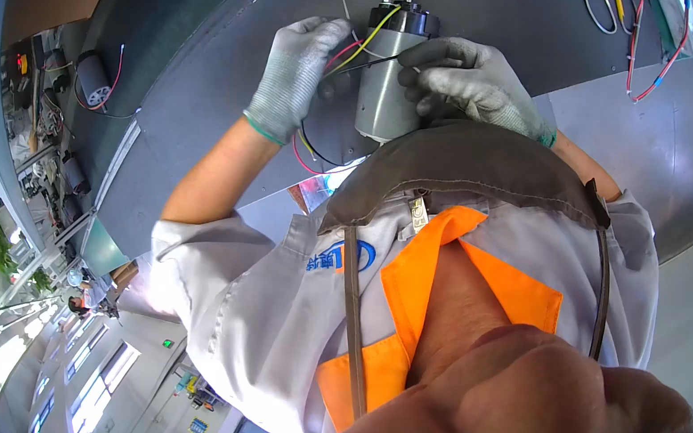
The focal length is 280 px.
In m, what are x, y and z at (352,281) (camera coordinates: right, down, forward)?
(0.004, 0.042, 0.172)

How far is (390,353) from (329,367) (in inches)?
1.57

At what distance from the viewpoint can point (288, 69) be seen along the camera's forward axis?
0.207 m

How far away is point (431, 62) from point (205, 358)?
1.060 feet

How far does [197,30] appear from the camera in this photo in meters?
0.349

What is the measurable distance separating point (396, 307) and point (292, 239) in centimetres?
12.4

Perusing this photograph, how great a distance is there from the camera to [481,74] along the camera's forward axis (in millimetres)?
191

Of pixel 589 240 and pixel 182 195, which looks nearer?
pixel 589 240

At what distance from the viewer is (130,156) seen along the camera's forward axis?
0.621m

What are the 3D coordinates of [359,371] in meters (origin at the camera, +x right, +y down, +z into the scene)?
(0.008, 0.094, 0.147)

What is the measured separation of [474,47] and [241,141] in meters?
0.232

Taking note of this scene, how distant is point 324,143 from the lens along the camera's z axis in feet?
1.337

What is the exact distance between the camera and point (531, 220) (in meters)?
0.161

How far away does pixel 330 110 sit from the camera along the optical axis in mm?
380

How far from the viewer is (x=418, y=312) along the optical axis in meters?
0.144

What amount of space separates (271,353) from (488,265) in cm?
14.8

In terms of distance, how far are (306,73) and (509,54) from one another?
26.5 centimetres

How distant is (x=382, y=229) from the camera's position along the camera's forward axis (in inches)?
7.22

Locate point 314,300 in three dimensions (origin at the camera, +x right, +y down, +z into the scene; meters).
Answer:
(-0.021, 0.058, 0.180)
